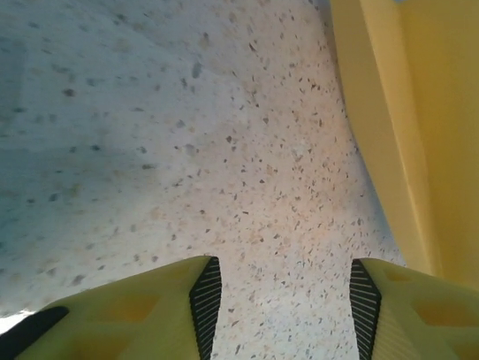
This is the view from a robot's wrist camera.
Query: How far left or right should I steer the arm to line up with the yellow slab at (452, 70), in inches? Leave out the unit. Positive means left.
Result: -3
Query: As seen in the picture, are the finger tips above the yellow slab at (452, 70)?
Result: no
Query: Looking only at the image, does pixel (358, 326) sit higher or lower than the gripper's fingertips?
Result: lower
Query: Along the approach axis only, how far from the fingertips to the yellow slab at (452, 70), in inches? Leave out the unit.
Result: 3
